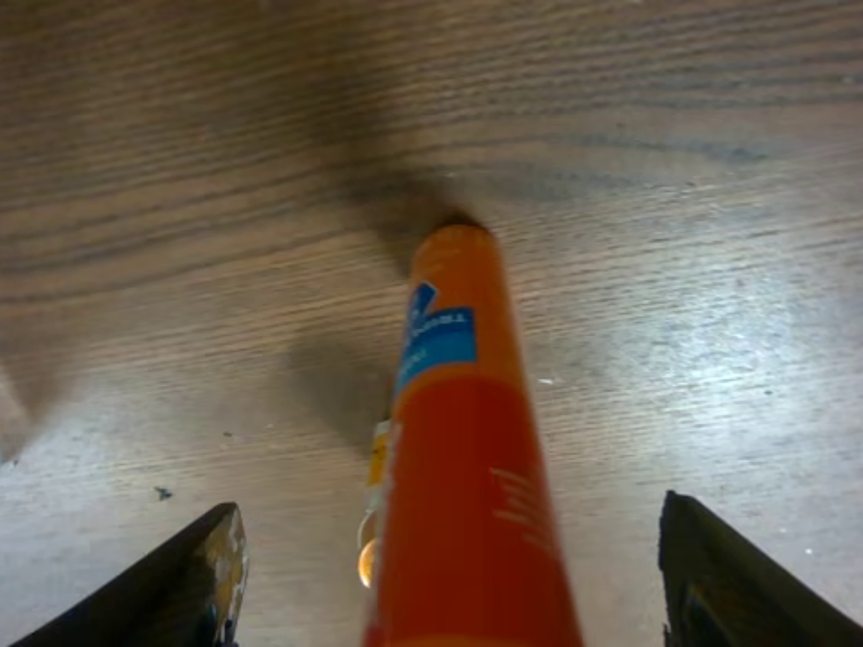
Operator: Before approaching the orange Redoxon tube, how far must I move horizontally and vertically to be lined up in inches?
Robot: Right 0.2 in / up 0.8 in
